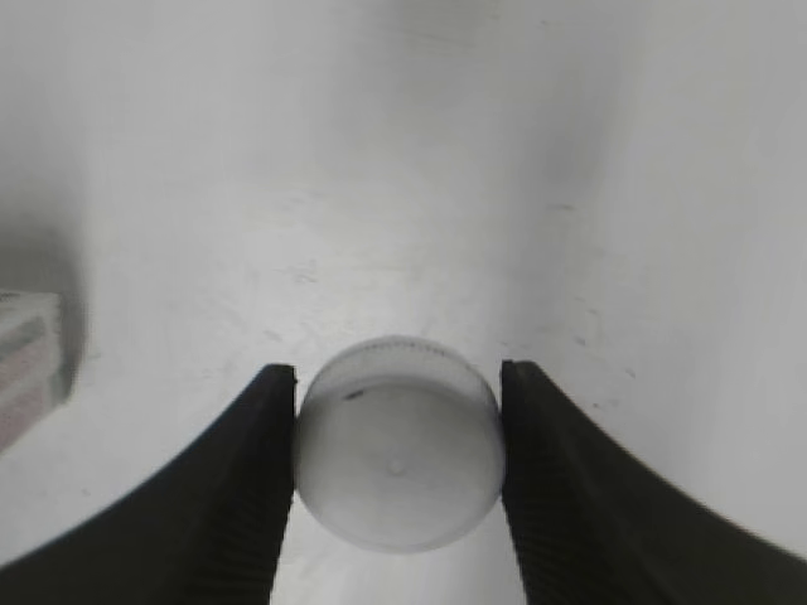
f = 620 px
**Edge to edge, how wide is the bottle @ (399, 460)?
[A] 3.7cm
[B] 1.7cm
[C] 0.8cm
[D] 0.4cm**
[A] 3.7cm

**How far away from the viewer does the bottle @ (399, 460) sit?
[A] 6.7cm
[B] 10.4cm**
[B] 10.4cm

